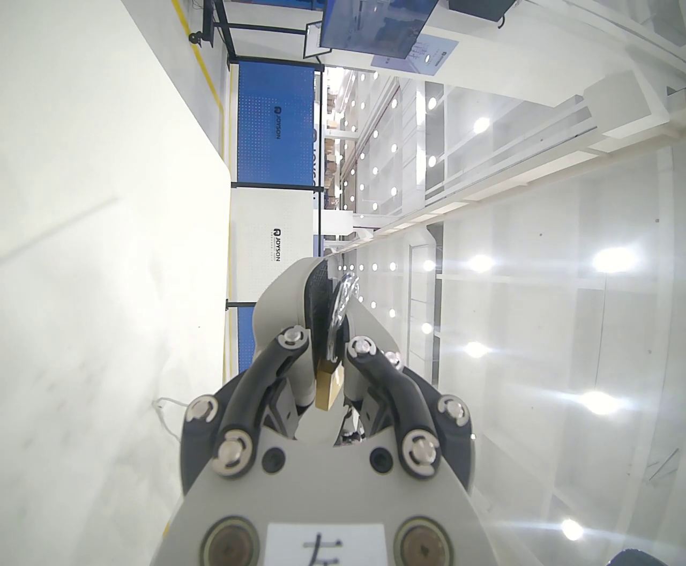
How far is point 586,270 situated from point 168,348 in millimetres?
5824

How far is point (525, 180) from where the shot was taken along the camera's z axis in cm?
480.2

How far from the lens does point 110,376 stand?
213mm

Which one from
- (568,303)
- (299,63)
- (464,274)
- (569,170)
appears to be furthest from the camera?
(464,274)

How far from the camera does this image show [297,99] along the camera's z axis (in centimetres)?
274.8

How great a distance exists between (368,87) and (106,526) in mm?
11407

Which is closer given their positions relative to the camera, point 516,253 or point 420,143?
point 516,253

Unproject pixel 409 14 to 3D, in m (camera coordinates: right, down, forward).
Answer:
(0.527, -1.874, 1.655)

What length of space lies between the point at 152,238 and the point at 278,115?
305.4cm

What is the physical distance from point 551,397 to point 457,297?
9.721 feet

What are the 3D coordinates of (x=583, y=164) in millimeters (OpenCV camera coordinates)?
(3893, -1833, 3694)

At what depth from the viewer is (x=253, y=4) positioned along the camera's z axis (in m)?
1.987

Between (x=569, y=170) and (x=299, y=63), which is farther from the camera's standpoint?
(x=569, y=170)

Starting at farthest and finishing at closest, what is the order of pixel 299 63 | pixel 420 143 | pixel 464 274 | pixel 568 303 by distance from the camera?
pixel 420 143, pixel 464 274, pixel 568 303, pixel 299 63

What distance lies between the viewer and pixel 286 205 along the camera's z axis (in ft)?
9.573

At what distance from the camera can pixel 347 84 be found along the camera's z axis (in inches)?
360.48

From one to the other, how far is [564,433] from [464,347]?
2631 mm

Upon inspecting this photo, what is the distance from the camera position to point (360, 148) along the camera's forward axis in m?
9.615

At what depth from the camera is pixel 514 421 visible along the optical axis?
17.713 ft

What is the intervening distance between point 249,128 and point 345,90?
8.584 metres

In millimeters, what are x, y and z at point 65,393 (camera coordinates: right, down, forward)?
(-188, 77, 165)

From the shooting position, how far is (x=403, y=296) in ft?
29.334

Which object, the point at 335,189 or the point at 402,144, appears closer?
the point at 402,144
